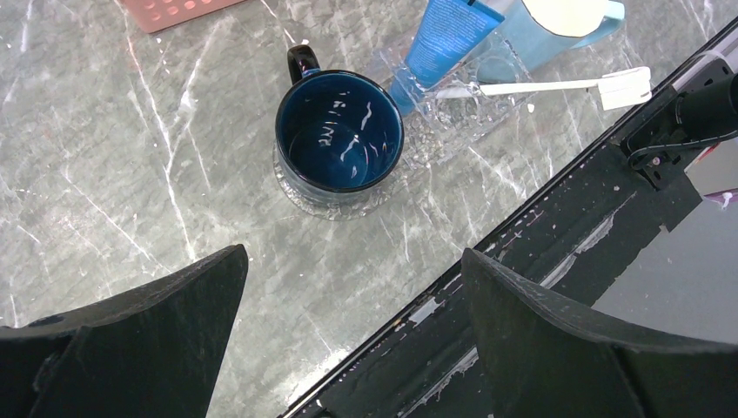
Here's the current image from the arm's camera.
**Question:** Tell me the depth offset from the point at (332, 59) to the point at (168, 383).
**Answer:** -10.5 in

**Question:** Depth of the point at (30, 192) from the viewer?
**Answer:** 11.5 in

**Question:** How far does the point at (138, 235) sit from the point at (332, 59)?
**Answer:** 9.1 in

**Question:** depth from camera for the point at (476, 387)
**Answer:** 13.4 in

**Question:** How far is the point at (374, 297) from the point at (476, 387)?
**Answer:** 4.9 in

